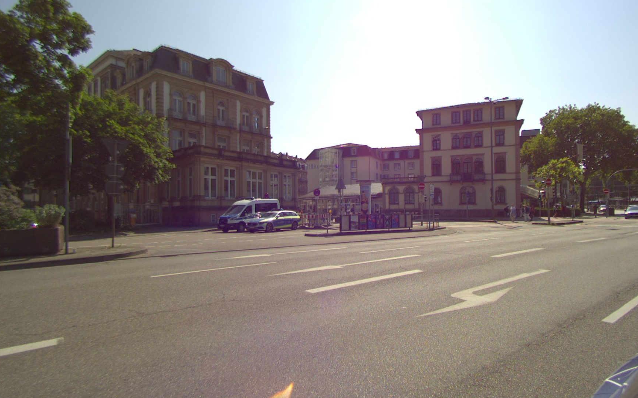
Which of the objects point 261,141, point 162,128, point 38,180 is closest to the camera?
point 38,180

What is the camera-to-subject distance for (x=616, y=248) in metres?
11.0

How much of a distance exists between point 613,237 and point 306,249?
1308 centimetres

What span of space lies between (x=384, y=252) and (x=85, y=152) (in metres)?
22.1

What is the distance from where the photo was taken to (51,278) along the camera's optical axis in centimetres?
776

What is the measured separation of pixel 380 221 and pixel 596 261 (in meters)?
14.2

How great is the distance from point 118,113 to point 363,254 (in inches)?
931

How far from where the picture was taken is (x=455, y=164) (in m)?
53.4

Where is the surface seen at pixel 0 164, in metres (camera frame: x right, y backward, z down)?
(-55.25, -64.13, -5.72)

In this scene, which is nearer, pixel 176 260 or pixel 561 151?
pixel 176 260

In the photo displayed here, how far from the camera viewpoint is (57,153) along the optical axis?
2622 cm

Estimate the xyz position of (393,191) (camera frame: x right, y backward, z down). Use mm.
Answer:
(12009, -58358, -1193)

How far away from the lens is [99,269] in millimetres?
8768

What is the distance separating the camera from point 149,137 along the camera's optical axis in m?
29.0

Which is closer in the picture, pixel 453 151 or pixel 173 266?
pixel 173 266

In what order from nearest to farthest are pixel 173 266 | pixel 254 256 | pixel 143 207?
1. pixel 173 266
2. pixel 254 256
3. pixel 143 207

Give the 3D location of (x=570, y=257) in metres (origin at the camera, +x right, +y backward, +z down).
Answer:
(6.72, -9.62, 1.51)

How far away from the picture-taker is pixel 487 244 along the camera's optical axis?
1321 centimetres

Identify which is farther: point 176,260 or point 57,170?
point 57,170

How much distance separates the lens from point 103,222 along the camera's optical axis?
101 feet

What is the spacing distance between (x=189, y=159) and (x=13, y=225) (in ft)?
76.8

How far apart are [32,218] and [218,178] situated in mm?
23878

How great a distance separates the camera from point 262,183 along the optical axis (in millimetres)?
39812
